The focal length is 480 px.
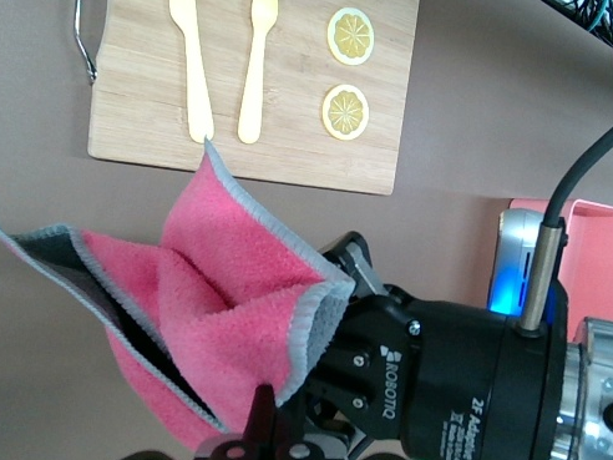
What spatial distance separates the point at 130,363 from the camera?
196mm

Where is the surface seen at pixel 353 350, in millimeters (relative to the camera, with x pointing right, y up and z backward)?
(24, -61, -242)

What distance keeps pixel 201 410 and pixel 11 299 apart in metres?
0.305

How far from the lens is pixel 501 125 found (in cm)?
70.8

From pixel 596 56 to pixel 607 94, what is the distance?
0.077m

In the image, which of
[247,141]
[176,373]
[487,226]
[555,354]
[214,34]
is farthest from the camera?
[487,226]

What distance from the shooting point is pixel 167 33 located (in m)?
0.427

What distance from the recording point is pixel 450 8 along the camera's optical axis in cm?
61.6

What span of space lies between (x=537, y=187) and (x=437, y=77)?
0.954ft

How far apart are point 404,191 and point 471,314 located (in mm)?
394

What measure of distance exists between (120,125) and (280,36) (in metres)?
0.184

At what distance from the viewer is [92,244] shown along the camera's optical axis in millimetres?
224

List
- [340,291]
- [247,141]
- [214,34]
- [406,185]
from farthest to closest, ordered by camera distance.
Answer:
[406,185], [247,141], [214,34], [340,291]

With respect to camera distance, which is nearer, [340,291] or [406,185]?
[340,291]

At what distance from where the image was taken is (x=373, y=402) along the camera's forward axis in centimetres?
24.1

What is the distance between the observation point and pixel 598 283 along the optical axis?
2.833 feet

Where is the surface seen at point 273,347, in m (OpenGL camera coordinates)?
(-0.011, -0.038, -0.156)

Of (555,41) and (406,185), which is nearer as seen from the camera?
(406,185)

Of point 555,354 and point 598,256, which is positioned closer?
point 555,354

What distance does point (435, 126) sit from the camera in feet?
2.084

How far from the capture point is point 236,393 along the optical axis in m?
0.165

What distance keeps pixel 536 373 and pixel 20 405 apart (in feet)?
1.365

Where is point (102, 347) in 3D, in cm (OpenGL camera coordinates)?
(-19.0, -10.9, -44.9)
